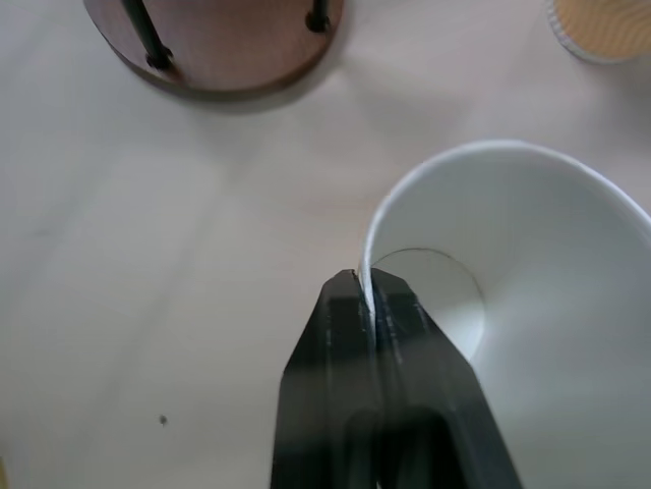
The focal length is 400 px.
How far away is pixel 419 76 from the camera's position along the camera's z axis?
0.178 m

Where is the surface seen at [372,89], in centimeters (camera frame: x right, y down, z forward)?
(2.2, -6.8, 17.4)

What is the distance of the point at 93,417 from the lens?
5.53 inches

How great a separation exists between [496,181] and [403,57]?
110 millimetres

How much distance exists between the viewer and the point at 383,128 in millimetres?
172

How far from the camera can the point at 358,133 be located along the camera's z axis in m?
0.170

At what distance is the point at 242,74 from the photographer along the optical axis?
0.162 metres

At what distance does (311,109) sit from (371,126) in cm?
2.7

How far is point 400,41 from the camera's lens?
7.05 inches

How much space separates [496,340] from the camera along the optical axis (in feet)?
0.448

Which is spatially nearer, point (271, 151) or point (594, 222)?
point (594, 222)

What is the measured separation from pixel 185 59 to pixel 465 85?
12.1 cm

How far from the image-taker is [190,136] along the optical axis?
160 millimetres

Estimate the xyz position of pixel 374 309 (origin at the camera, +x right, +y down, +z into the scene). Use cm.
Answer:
(1.0, 1.2, 7.7)

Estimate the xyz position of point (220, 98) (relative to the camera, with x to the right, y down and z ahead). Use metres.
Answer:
(-0.041, -0.060, 0.163)

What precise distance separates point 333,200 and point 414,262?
0.136 feet

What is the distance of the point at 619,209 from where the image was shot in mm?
84

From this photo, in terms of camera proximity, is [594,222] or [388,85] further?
[388,85]

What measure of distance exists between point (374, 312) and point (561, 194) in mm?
52
